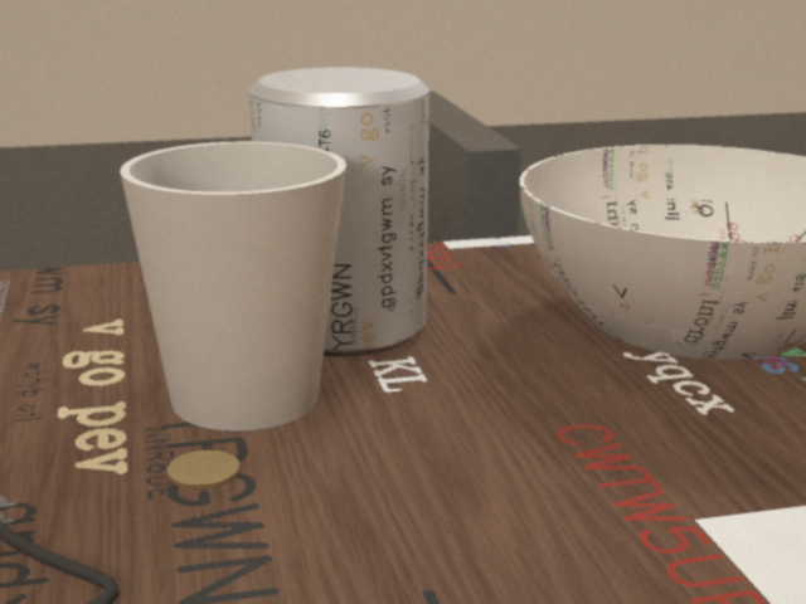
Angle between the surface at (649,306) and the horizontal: 59°
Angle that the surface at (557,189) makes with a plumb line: 16°
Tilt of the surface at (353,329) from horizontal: 90°
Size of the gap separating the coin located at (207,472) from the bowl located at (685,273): 6 in
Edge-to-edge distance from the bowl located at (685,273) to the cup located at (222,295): 4 in
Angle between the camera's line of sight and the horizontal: 20°
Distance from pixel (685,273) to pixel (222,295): 7 in
